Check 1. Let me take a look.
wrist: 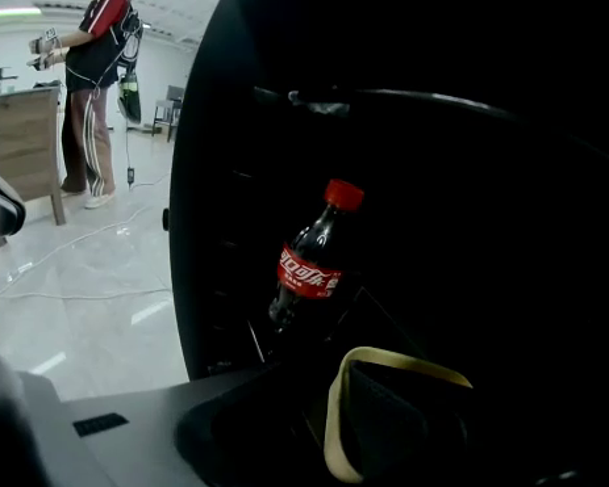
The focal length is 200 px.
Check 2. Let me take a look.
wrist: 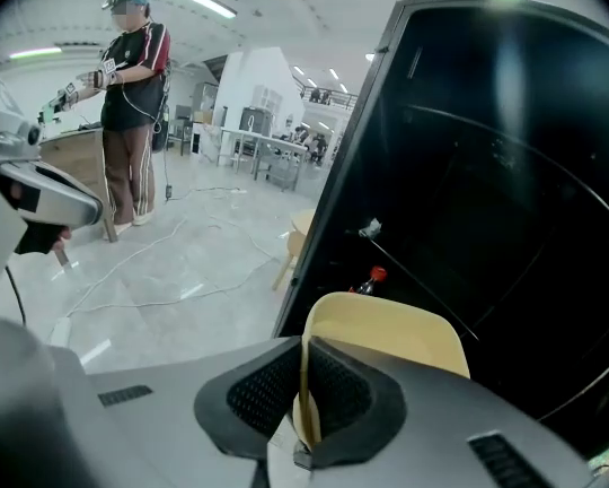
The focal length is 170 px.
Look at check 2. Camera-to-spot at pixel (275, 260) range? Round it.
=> 1.23 m
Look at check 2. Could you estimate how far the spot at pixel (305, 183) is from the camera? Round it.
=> 3.11 m
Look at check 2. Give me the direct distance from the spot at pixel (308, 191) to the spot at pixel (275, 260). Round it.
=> 2.09 m
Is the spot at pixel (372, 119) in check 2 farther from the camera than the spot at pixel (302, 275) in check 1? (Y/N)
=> Y
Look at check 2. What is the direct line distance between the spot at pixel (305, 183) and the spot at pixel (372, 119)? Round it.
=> 3.10 m
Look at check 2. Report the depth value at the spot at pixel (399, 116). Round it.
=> 0.18 m
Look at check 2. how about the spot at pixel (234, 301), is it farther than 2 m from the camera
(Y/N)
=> N
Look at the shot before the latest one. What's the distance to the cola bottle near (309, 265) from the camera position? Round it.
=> 0.15 m
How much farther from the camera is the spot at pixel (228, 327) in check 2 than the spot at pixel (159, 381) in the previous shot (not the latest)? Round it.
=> 0.27 m
